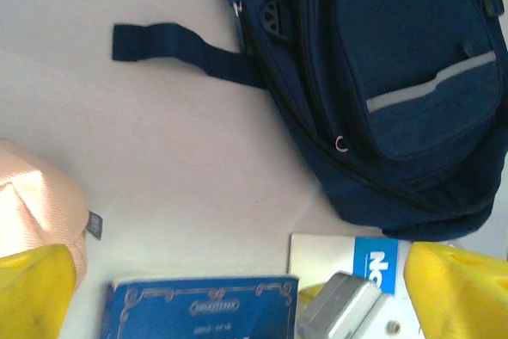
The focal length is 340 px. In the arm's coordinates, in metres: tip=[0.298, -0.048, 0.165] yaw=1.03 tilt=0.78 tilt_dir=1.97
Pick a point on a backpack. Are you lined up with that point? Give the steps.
Backpack: at (371, 37)
Spot straight below the gripper: (128, 215)
Gap right in the image ≈ 0.175 m
Gap up in the image ≈ 0.133 m
Image right, in the arm's axes = (cos(yaw), sin(yaw)) = (cos(1.03), sin(1.03)) = (0.515, 0.857)
Image up, in the arm's axes = (-sin(yaw), cos(yaw)) = (-0.857, 0.515)
Move = gap right × image right + gap up × image up = 0.175 × (0.515, 0.857) + 0.133 × (-0.857, 0.515) = (-0.024, 0.218) m
Target = tip + move = (0.298, -0.048) + (-0.024, 0.218) = (0.274, 0.170) m
Distance to move = √((-0.024)² + 0.218²) = 0.219 m
Lined up (within 0.02 m)? 0.219 ≥ 0.02, so no
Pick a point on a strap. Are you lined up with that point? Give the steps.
Strap: at (136, 43)
Spot straight below the gripper: (128, 215)
Gap right in the image ≈ 0.000 m
Gap up in the image ≈ 0.114 m
Image right, in the arm's axes = (cos(yaw), sin(yaw)) = (cos(1.03), sin(1.03)) = (0.515, 0.857)
Image up, in the arm's axes = (-sin(yaw), cos(yaw)) = (-0.857, 0.515)
Move = gap right × image right + gap up × image up = 0.000 × (0.515, 0.857) + 0.114 × (-0.857, 0.515) = (-0.098, 0.059) m
Target = tip + move = (0.298, -0.048) + (-0.098, 0.059) = (0.200, 0.011) m
Distance to move = √((-0.098)² + 0.059²) = 0.114 m
Lined up (within 0.02 m)? 0.114 ≥ 0.02, so no
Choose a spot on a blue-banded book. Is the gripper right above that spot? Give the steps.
Blue-banded book: at (203, 310)
Spot straight below the gripper: (128, 215)
Gap right in the image ≈ 0.049 m
Gap up in the image ≈ -0.066 m
Image right, in the arm's axes = (cos(yaw), sin(yaw)) = (cos(1.03), sin(1.03)) = (0.515, 0.857)
Image up, in the arm's axes = (-sin(yaw), cos(yaw)) = (-0.857, 0.515)
Move = gap right × image right + gap up × image up = 0.049 × (0.515, 0.857) + (-0.066) × (-0.857, 0.515) = (0.082, 0.008) m
Target = tip + move = (0.298, -0.048) + (0.082, 0.008) = (0.380, -0.040) m
Distance to move = √(0.082² + 0.008²) = 0.082 m
Lined up (within 0.02 m)? 0.082 ≥ 0.02, so no
